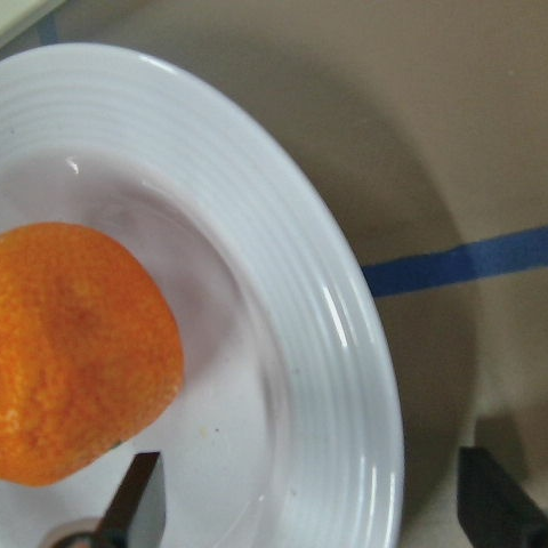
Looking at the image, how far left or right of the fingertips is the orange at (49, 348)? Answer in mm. 66 mm to the left
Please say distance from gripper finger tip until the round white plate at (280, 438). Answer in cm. 1.3 cm
